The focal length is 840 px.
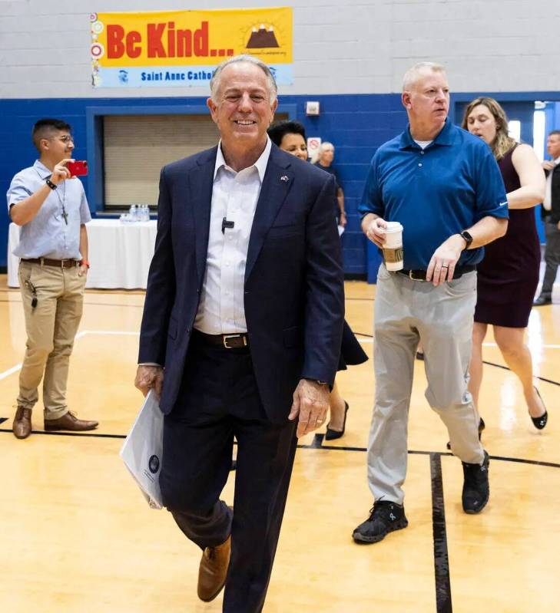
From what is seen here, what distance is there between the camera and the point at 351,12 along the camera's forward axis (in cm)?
1093

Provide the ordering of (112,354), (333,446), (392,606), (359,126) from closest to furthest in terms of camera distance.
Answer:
(392,606), (333,446), (112,354), (359,126)

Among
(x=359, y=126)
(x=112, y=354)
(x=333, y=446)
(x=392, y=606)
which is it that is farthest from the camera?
(x=359, y=126)

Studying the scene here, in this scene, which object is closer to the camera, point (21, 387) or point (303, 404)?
point (303, 404)

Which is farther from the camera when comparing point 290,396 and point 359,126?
point 359,126

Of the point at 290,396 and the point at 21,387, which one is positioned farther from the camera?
the point at 21,387

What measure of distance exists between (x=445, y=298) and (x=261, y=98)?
132cm

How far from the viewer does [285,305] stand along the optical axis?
8.07ft

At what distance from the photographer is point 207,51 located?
11383 mm

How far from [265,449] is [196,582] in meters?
0.87

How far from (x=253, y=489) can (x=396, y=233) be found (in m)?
1.17

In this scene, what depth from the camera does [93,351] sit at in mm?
7016

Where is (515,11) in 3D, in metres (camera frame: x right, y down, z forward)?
(2.96, -3.72, 10.63)

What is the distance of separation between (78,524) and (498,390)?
3.23 meters

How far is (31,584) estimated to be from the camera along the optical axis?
307 cm

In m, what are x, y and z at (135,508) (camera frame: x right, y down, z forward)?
(-0.65, 0.90, 3.78)

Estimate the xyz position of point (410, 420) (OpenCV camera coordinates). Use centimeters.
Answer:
(79, 70, 513)

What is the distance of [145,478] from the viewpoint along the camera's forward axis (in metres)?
2.60

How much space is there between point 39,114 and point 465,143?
956cm

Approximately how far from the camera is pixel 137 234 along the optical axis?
34.1ft

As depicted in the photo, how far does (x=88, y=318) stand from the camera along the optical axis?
862cm

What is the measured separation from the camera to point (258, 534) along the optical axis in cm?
255

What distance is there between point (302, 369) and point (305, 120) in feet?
30.0
